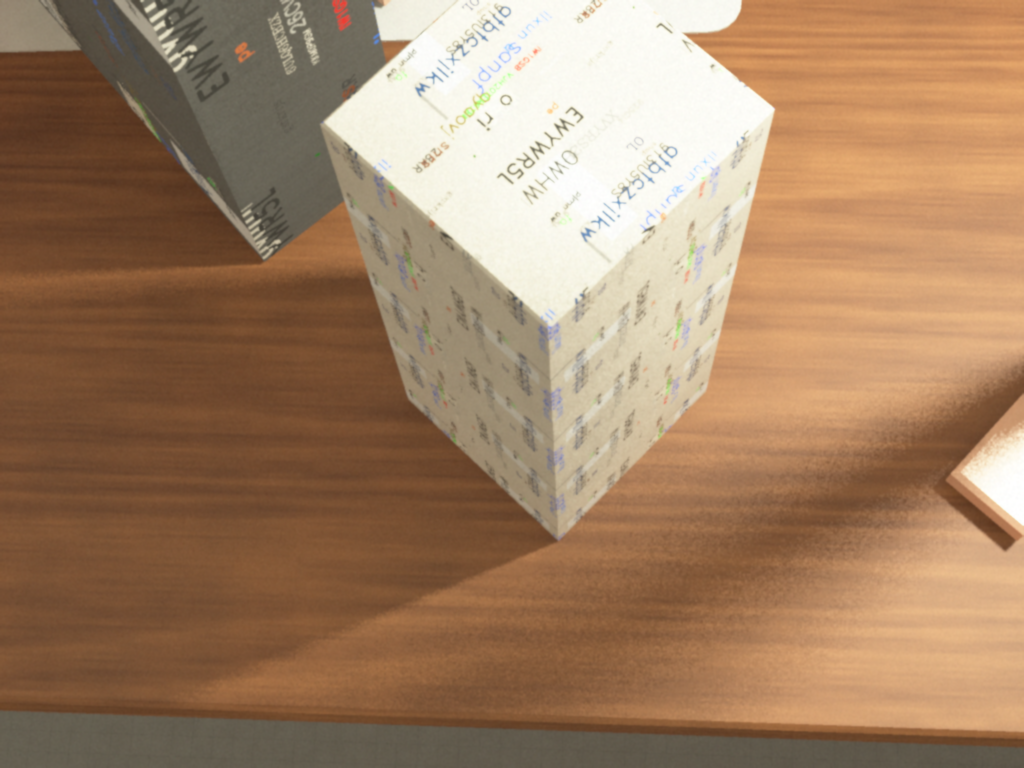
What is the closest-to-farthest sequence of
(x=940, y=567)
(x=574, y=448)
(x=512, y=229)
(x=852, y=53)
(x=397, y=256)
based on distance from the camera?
(x=512, y=229) → (x=397, y=256) → (x=574, y=448) → (x=940, y=567) → (x=852, y=53)

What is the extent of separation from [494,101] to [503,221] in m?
0.03

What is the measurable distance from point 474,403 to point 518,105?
129 millimetres

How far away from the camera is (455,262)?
36.7 centimetres

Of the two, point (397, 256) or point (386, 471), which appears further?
point (386, 471)

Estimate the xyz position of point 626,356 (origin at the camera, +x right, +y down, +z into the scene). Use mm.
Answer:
(30, -7, 425)

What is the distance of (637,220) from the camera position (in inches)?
14.00

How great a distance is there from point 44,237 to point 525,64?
276 millimetres

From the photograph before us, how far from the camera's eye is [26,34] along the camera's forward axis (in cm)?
61.0

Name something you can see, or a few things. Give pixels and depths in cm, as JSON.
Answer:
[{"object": "box", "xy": [551, 231], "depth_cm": 35.5}]

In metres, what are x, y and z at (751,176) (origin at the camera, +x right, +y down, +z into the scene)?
(0.057, -0.050, 0.391)

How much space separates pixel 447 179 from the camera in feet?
1.18

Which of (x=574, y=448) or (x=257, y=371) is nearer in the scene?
(x=574, y=448)

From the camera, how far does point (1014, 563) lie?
535 mm

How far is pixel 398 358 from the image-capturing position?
51.5 cm

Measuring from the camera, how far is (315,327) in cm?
57.0

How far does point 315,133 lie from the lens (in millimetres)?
530

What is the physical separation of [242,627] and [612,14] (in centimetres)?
25.9
